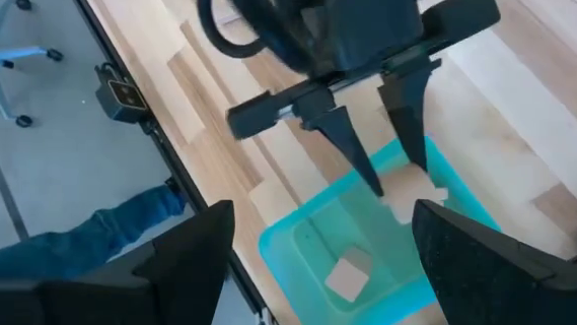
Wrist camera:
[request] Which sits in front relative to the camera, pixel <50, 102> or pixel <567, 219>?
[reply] Pixel <567, 219>.
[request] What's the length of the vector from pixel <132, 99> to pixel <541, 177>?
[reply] Approx. 46.6cm.
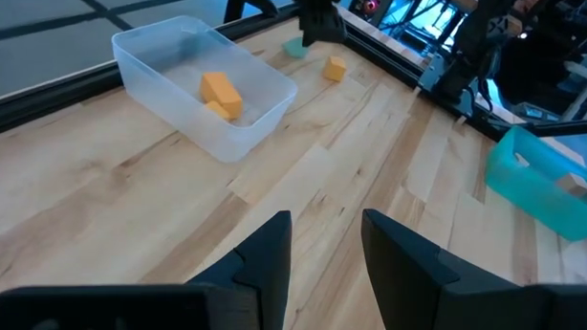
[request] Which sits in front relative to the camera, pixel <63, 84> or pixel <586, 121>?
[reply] Pixel <63, 84>.
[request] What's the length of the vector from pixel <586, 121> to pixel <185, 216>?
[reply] Approx. 68.1cm.
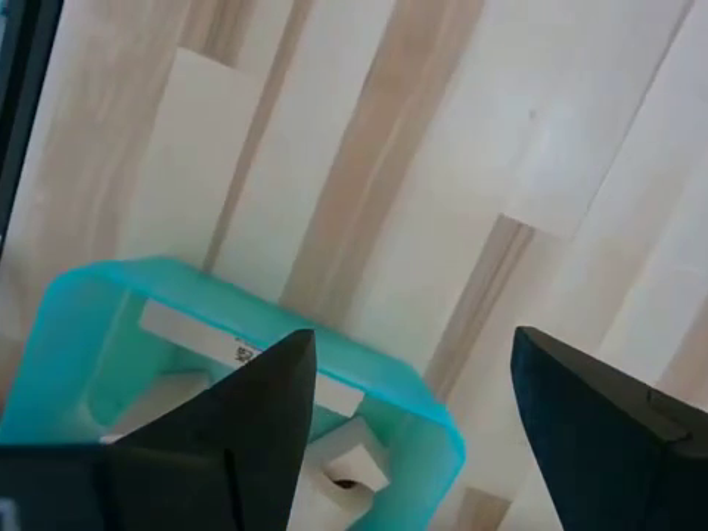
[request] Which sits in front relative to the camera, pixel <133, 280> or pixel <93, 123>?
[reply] Pixel <133, 280>.
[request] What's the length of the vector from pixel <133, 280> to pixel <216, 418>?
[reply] Approx. 13.8cm.
